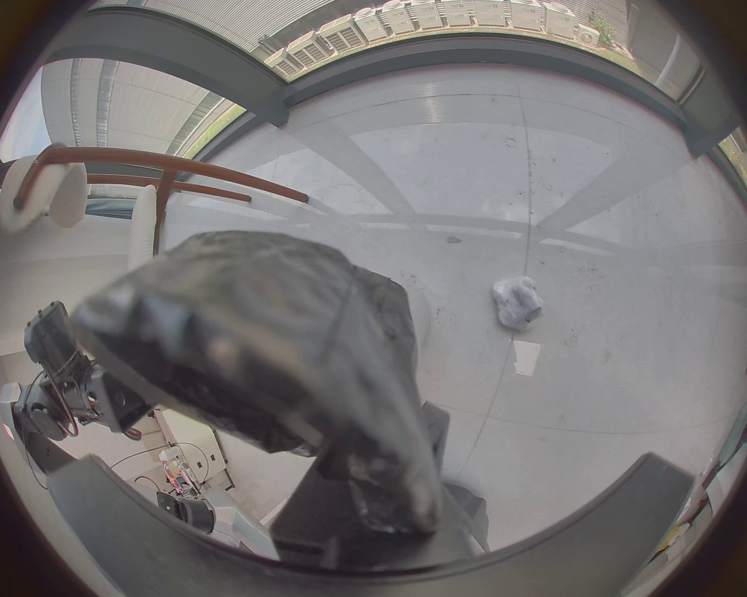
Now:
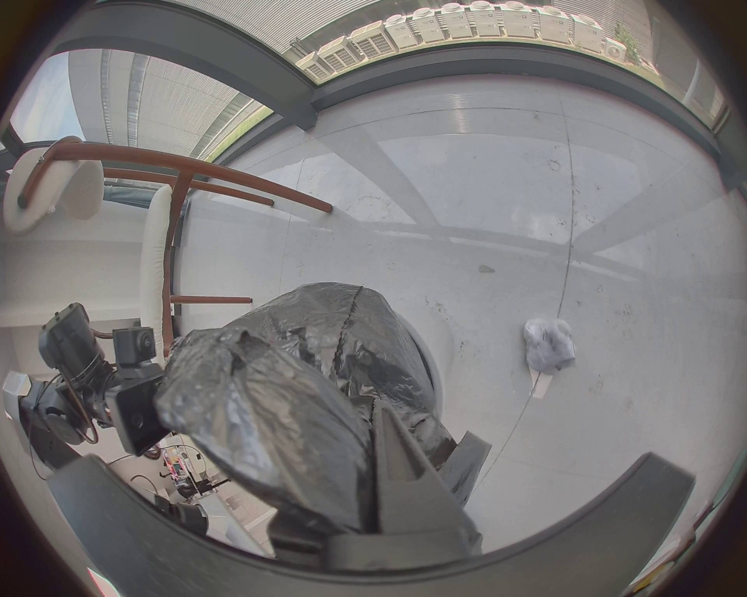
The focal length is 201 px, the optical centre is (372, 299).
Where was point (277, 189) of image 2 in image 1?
[255, 183]
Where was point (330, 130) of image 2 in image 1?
[301, 125]
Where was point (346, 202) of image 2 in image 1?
[320, 191]
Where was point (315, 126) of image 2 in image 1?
[287, 122]
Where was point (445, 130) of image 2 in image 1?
[409, 118]
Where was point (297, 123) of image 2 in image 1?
[269, 119]
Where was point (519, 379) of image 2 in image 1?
[494, 338]
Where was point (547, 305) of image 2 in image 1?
[513, 267]
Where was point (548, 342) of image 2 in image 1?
[515, 298]
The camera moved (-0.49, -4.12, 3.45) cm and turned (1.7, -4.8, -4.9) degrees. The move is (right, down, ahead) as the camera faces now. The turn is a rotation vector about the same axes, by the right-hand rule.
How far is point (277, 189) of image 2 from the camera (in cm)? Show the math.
Same point in image 1: (255, 183)
Lens distortion: too large to triangulate
Estimated depth ~ 39.8 cm
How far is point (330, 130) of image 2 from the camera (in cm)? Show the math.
Same point in image 1: (301, 125)
Lens distortion: too large to triangulate
Estimated depth ~ 56.6 cm
